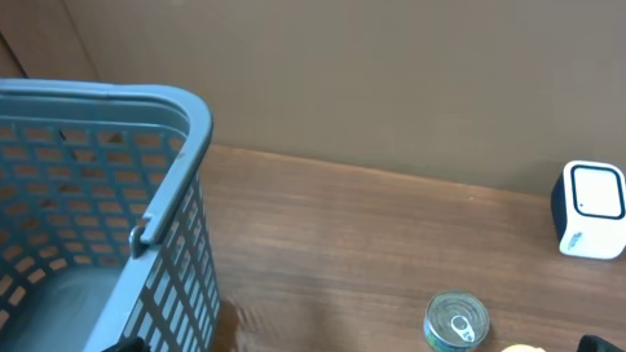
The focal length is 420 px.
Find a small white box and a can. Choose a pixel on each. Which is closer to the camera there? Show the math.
Small white box: pixel (589, 198), depth ~ 58.8 cm
Can: pixel (457, 319), depth ~ 50.0 cm
Depths: 50.0 < 58.8
Closer: can
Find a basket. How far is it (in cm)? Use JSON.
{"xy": [83, 263], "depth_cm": 52.2}
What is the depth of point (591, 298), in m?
0.561
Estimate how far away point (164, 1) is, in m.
0.589
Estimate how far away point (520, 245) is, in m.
0.620
